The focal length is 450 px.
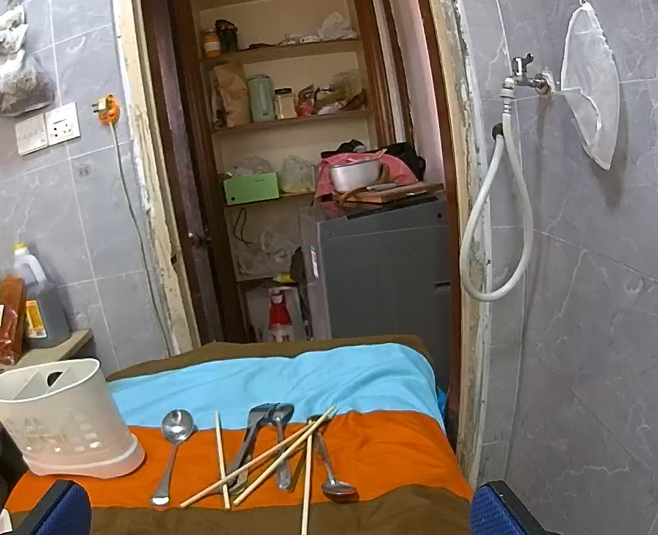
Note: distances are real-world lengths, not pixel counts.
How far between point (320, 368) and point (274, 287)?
1.612m

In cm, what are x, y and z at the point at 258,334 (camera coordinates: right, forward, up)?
(-36.9, 234.0, -35.2)

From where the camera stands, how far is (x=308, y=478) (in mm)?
416

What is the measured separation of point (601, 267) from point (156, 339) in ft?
3.167

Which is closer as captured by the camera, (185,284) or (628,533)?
(628,533)

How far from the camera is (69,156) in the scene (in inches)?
35.16

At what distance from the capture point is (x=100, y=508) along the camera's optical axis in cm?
37.3

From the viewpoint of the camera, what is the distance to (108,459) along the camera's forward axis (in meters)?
0.427

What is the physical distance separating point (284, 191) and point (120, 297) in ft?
4.300

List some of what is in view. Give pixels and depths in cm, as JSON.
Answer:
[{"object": "white slotted utensil holder", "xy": [61, 421], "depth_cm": 39.9}, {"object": "smaller spoon", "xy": [332, 485], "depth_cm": 40.5}, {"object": "large metal spoon", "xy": [172, 450], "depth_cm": 48.0}]

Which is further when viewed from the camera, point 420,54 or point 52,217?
point 420,54

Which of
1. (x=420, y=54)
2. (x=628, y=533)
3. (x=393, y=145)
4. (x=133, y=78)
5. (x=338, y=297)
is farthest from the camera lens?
(x=393, y=145)

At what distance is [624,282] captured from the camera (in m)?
0.634

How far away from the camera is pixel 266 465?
17.67 inches

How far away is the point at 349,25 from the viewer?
2054 mm

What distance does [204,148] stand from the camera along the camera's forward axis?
1989 millimetres

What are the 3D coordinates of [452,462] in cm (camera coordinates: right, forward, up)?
(14.0, 44.6, -20.5)

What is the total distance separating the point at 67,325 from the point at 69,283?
10.2 centimetres
